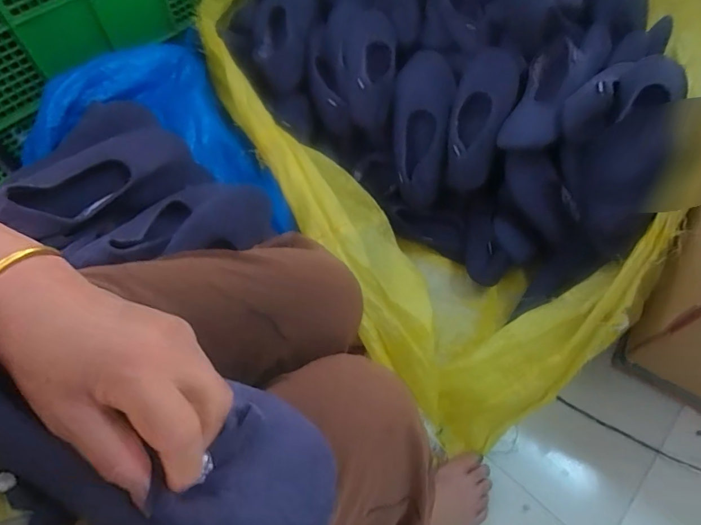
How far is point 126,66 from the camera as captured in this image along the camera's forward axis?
803mm

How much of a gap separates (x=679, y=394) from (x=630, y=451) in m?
0.133

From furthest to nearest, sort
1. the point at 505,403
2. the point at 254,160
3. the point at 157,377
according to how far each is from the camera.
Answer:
1. the point at 254,160
2. the point at 505,403
3. the point at 157,377

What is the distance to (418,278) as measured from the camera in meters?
0.695

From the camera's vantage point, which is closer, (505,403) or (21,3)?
(505,403)

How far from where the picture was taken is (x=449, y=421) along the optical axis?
69.9cm

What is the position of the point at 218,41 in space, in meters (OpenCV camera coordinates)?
(-0.246, -0.413, 0.836)

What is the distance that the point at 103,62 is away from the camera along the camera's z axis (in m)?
0.784

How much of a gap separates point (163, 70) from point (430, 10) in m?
0.538

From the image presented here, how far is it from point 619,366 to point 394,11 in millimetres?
822

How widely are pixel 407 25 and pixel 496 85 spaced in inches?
10.14

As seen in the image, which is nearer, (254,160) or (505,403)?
(505,403)

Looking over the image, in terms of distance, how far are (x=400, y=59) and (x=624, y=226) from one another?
53.7 centimetres

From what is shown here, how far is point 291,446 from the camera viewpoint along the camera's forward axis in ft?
0.809

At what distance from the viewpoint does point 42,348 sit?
20.7 cm

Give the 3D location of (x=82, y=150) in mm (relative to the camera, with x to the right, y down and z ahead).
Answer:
(-354, -149, 591)

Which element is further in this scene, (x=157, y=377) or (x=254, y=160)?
(x=254, y=160)

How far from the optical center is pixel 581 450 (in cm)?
72.1

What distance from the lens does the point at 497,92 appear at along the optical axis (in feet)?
2.610

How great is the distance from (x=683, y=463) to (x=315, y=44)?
96.4cm

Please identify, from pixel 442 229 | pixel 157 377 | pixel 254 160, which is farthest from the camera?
pixel 442 229

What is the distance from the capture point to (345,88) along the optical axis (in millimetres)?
834

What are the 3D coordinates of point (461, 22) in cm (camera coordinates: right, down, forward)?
(21.5, -46.5, 86.5)
